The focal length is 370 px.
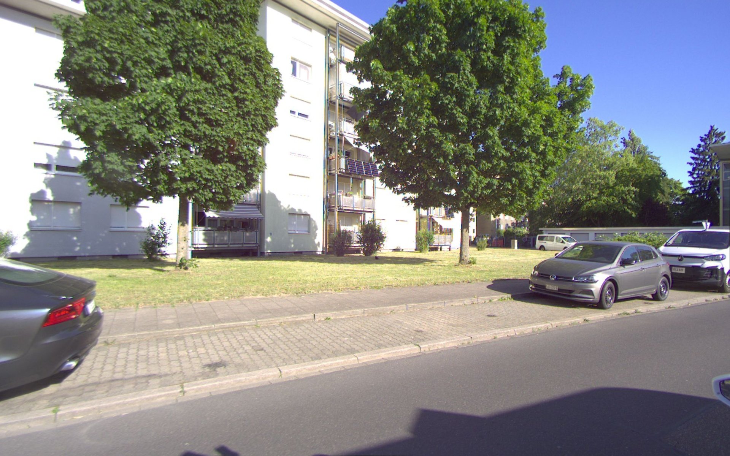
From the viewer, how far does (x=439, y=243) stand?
39.5m

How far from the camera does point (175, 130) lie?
9.34 metres

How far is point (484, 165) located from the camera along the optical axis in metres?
13.1

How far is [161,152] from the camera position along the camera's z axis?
966cm

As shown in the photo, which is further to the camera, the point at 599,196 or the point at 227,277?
the point at 599,196

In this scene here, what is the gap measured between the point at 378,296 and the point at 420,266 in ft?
22.8

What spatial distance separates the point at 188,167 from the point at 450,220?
3274 cm

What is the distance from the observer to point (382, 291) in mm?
8974

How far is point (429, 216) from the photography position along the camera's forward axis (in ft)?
131

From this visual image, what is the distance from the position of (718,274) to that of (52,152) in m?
28.0

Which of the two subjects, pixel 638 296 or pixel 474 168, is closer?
pixel 638 296

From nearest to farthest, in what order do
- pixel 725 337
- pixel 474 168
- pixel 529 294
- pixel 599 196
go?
pixel 725 337
pixel 529 294
pixel 474 168
pixel 599 196

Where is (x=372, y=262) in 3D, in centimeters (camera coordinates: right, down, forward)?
(21, 137, 1666)

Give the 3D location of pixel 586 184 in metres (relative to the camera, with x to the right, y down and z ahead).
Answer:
(30.61, -6.30, 52.40)

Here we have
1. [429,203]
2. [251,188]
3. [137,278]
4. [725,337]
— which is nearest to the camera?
[725,337]

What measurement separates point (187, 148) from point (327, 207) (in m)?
18.6

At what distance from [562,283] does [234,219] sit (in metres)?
22.9

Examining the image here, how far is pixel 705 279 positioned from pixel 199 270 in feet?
50.4

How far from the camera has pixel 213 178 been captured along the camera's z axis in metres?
10.7

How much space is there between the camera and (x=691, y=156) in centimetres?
7407

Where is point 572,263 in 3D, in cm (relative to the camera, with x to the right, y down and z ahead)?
(474, 72, 867)

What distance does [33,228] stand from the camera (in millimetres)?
18388

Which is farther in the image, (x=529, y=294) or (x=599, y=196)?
(x=599, y=196)
